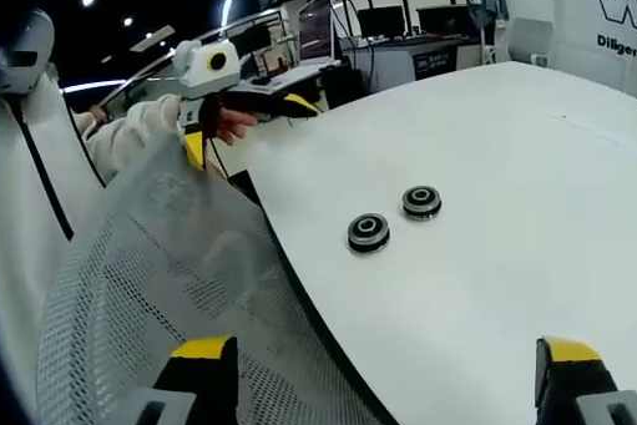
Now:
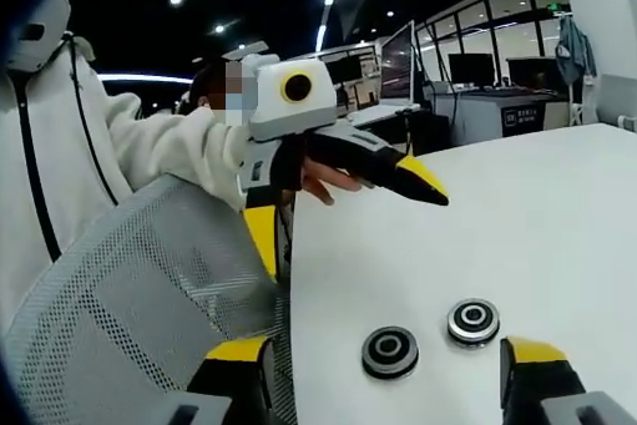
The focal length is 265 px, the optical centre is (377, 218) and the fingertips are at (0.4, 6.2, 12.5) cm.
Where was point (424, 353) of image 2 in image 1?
[391, 229]
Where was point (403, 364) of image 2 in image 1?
[380, 235]
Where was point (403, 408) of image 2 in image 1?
[388, 270]
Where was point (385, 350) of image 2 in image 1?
[365, 228]
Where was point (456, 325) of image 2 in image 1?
[409, 203]
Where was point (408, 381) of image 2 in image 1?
[386, 250]
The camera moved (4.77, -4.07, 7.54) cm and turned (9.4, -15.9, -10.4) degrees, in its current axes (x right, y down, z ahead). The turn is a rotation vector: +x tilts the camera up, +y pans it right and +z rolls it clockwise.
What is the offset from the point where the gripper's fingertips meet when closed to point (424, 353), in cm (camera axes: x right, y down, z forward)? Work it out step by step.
Same point in image 1: (391, 229)
Lens distortion: too large to triangulate
Depth by eye: about 18.9 cm
Right of the camera: about 3.7 cm
Down from the camera: about 10.7 cm
Offset = (right, down, depth) - fingertips = (3.7, 10.7, 18.9) - (0.4, 6.2, 12.5) = (3.3, 4.5, 6.4) cm
If I closed now, would that point be between the fingertips? no
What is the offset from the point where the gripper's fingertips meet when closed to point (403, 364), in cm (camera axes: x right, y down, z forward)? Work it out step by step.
Same point in image 1: (380, 235)
Lens distortion: too large to triangulate
Depth by eye: about 16.7 cm
Right of the camera: about 1.8 cm
Down from the camera: about 10.4 cm
Offset = (right, down, depth) - fingertips = (1.8, 10.4, 16.7) - (0.4, 6.2, 12.5) = (1.4, 4.2, 4.2) cm
If I closed now, would that point be between the fingertips? no
